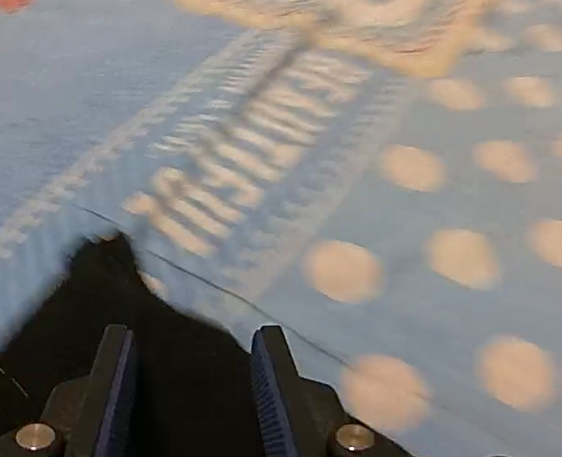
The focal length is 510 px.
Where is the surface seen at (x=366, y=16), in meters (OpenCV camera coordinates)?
(0.066, -0.150, 0.339)

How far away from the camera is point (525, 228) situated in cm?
22.7

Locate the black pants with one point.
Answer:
(100,293)

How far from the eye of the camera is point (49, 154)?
263 millimetres

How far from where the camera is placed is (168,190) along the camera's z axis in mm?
244

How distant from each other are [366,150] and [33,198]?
17.9 centimetres

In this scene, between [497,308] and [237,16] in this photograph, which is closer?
[497,308]

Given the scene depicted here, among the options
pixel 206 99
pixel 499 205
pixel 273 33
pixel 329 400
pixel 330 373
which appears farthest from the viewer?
pixel 273 33

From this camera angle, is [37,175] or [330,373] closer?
[330,373]

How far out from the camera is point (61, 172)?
255 mm

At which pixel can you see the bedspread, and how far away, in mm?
(265, 103), 285 mm

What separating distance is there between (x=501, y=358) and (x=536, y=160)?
0.121 m

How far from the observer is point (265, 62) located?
308 mm

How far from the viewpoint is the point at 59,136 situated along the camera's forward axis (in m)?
0.272

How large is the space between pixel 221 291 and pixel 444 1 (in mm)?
294

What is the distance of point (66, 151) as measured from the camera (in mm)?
265

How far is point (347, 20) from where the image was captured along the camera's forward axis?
0.337 meters

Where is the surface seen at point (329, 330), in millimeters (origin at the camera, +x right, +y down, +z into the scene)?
(20, 41, 200)

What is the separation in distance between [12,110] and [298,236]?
0.675 feet
